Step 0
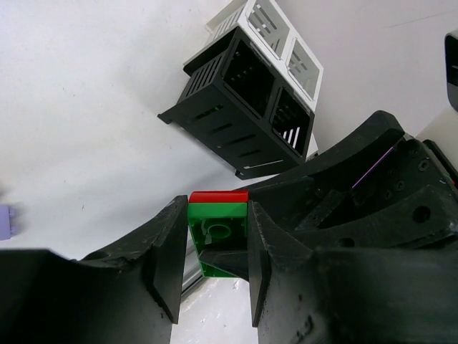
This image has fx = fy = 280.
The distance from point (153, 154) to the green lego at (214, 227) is 10.3 inches.
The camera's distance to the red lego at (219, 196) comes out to 6.0 inches.
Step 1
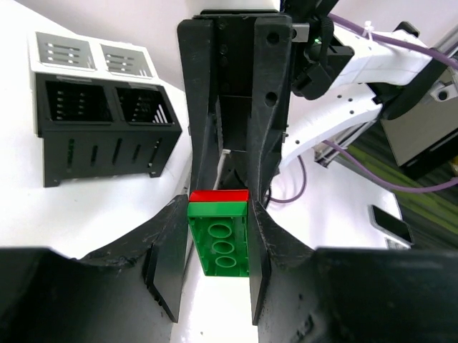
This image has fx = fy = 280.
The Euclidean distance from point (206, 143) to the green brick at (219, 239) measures 2.5 inches.
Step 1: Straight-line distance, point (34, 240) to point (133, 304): 15.8 inches.
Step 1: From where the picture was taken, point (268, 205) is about 24.6 inches away.
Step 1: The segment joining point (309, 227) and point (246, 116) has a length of 19.5 inches.
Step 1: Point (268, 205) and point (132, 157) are 12.4 inches apart.
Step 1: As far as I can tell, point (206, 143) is 7.2 inches from the camera.
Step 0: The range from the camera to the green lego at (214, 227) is 6.3 inches.
